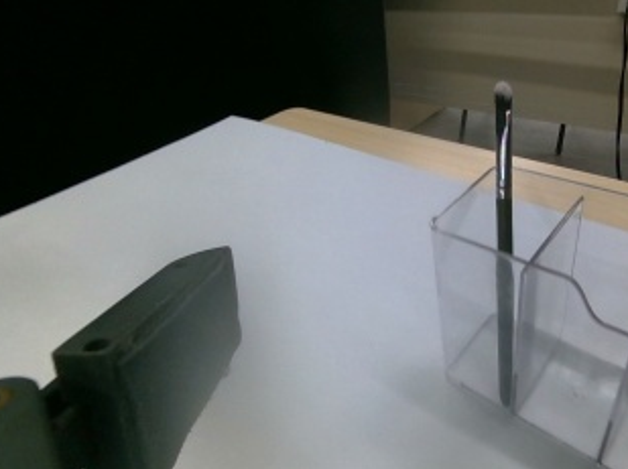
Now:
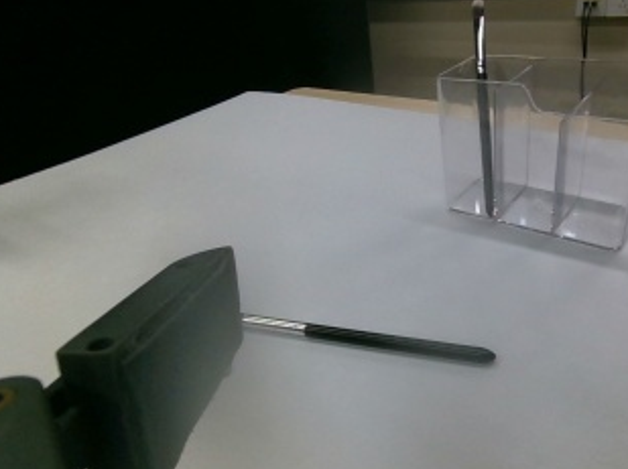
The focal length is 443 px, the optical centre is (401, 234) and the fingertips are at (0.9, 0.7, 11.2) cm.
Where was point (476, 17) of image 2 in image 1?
[500, 111]
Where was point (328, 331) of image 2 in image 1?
out of view
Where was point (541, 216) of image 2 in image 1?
[582, 417]
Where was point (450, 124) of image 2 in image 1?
[450, 288]
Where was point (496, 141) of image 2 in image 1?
[522, 322]
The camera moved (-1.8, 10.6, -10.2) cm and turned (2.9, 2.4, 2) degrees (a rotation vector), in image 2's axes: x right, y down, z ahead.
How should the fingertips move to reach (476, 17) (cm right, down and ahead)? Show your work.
In image 1: (500, 111)
Lens distortion: small
Corrected for the turn = (500, 111) rotated by (-2.9, -2.4, -2) degrees = (476, 133)
Disparity in y = 133 - 17 = 116 px
Pixels from centre = 133 - 234 = -101 px
Depth = (focal length * move down - pixels from centre * move ahead) / disparity = (443 * 10.6 - (-101) * (-10.2)) / 116 = (4695.8 - 1030.2) / 116 = 3665.6 / 116 = 31.6 cm
Right of the camera = (x - centre x) * depth / focal length = (476 - 401) * 31.6 / 443 = 5.3 cm
Down from the camera = (y - centre y) * depth / focal length = (17 - 234) * 31.6 / 443 = -15.5 cm
Offset = (right, down, depth) - fingertips = (5.3, -15.5, 31.6) - (0.9, 0.7, 11.2) = (4.4, -16.2, 20.4) cm
Would closing now pinch that exact spot? no
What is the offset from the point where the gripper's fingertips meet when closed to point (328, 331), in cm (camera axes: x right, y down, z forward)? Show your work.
In image 1: out of view, so can't triangulate
Depth ≈ 23.8 cm
Right of the camera = (x - centre x) * depth / focal length = (328 - 401) * 23.8 / 443 = -3.9 cm
Down from the camera = (y - centre y) * depth / focal length = (331 - 234) * 23.8 / 443 = 5.2 cm
Offset = (right, down, depth) - fingertips = (-3.9, 5.2, 23.8) - (0.9, 0.7, 11.2) = (-4.8, 4.5, 12.6) cm
Would closing now pinch that exact spot? no
